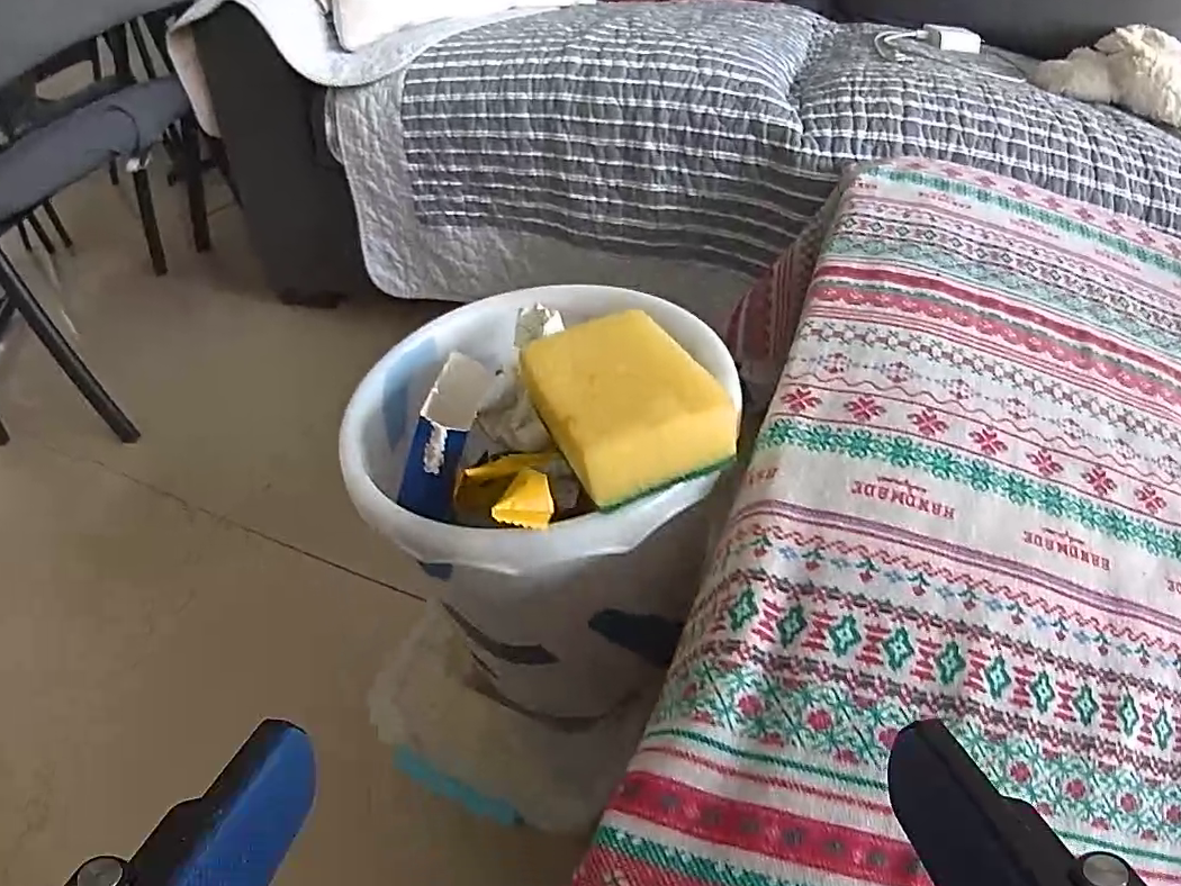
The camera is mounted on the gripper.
<question>Planning a pinch grasp on the yellow sponge located at (636, 417): how wide is it?</question>
<answer>Around 6.6 cm</answer>
